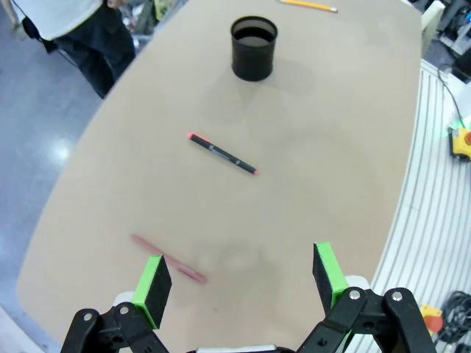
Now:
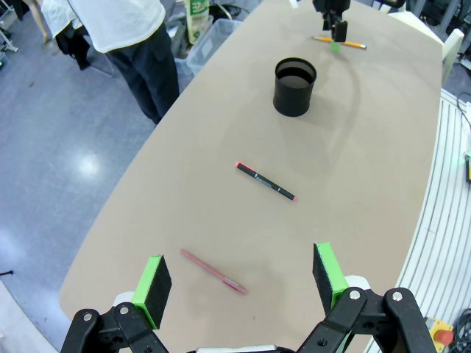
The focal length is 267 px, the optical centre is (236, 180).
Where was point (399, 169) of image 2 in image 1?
[376, 138]
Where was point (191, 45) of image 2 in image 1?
[158, 21]
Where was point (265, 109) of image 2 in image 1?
[222, 75]
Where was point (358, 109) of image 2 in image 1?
[329, 73]
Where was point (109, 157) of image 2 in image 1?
[76, 140]
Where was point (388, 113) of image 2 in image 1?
[363, 78]
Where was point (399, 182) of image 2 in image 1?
[376, 152]
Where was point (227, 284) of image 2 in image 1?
[183, 272]
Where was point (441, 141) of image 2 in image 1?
[422, 112]
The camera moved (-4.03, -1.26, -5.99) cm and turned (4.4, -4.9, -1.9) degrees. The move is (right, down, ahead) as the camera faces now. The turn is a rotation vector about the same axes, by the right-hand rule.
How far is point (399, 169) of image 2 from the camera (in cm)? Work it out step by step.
In image 1: (376, 138)
Lens distortion: too large to triangulate
Estimated depth ≈ 50.0 cm
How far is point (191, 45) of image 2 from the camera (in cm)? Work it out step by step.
In image 1: (158, 21)
Lens distortion: too large to triangulate
Estimated depth ≈ 177.4 cm
